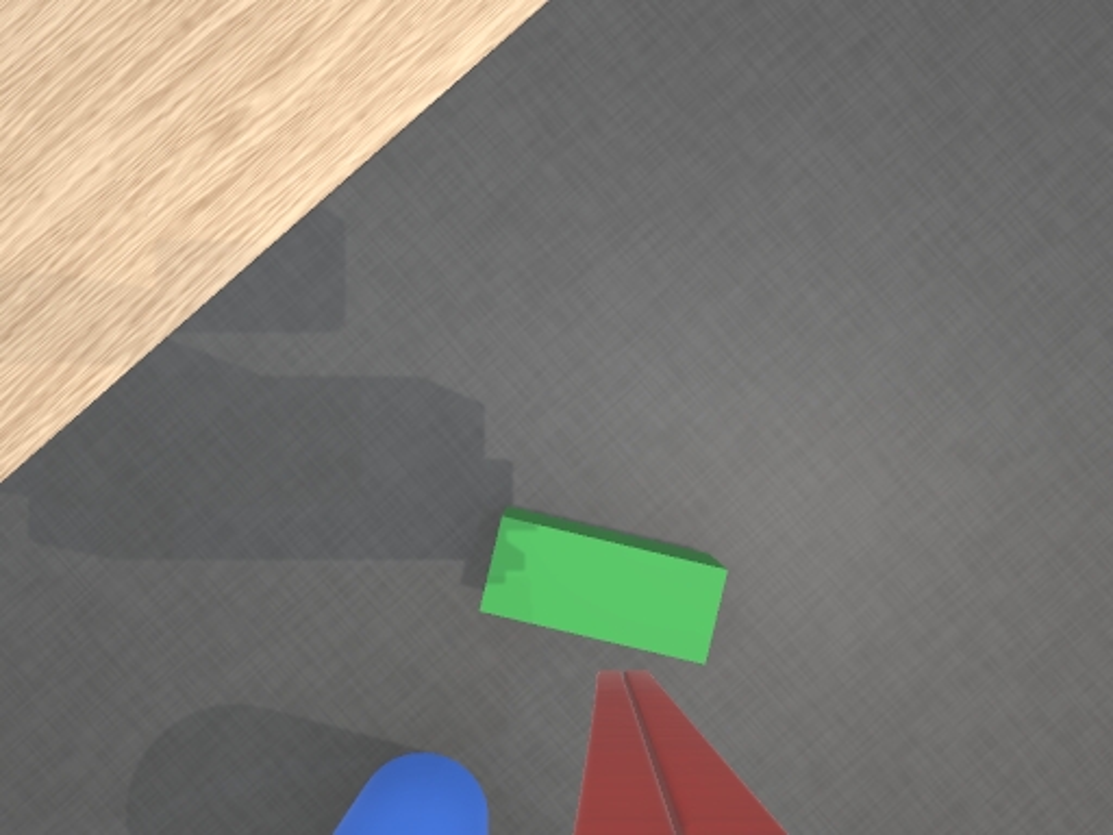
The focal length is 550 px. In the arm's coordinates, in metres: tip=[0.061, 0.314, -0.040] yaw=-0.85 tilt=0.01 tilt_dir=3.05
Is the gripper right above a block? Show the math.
Block: at (605, 586)
Spot straight below the gripper: (598, 588)
Offset right in the picture ≈ 0.002 m
Offset up in the picture ≈ 0.001 m
Picture right, in the arm's axes = (cos(yaw), sin(yaw)) = (cos(-0.85), sin(-0.85)) = (0.660, -0.751)
Picture up, in the arm's axes = (-sin(yaw), cos(yaw)) = (0.751, 0.660)
Move = offset right × picture right + offset up × picture up = 0.002 × (0.660, -0.751) + 0.001 × (0.751, 0.660) = (0.002, -0.001) m
New position = tip + move = (0.061, 0.314) + (0.002, -0.001) = (0.063, 0.313) m
Length of the move = √(0.002² + (-0.001)²) = 0.002 m
Lined up (within 0.02 m)? 0.002 < 0.02, so yes
